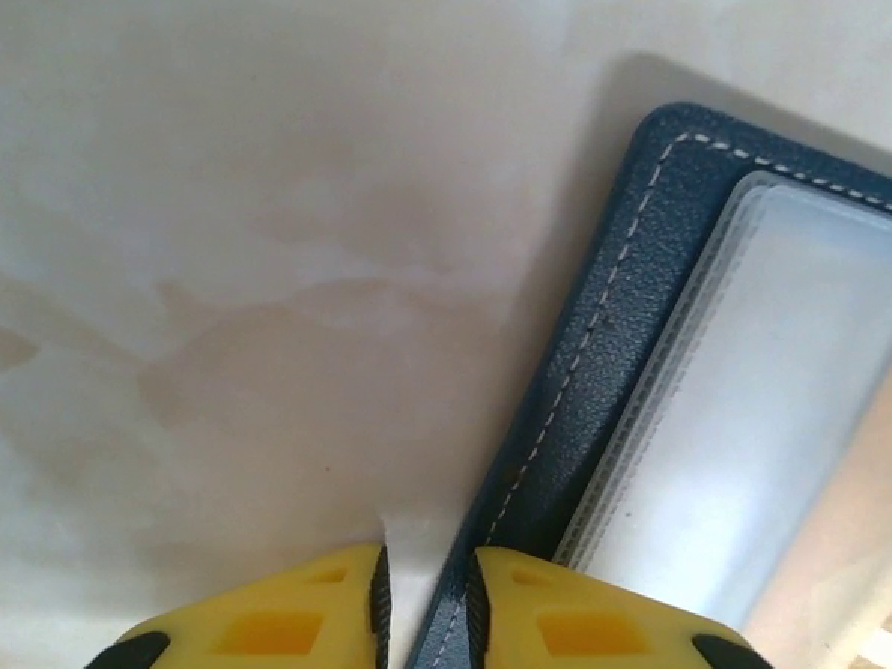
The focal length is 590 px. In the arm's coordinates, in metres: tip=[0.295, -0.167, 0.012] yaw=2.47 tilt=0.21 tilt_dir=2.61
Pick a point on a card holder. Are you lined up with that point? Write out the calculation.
Card holder: pixel (692, 152)
Going straight down, the gripper lands at: (431, 572)
Error right in the picture ≈ 0.030 m
Error up in the picture ≈ 0.063 m
Picture right, in the arm's axes = (cos(yaw), sin(yaw)) = (cos(2.47), sin(2.47)) = (-0.783, 0.622)
Picture up, in the arm's axes = (-sin(yaw), cos(yaw)) = (-0.622, -0.783)
Move = error right · picture right + error up · picture up = 0.030 · (-0.783, 0.622) + 0.063 · (-0.622, -0.783) = (-0.063, -0.031) m
New position = tip + move = (0.295, -0.167) + (-0.063, -0.031) = (0.232, -0.198) m
Length of the move = √((-0.063)² + (-0.031)²) = 0.070 m
Lined up (within 0.02 m)? 0.070 ≥ 0.02, so no
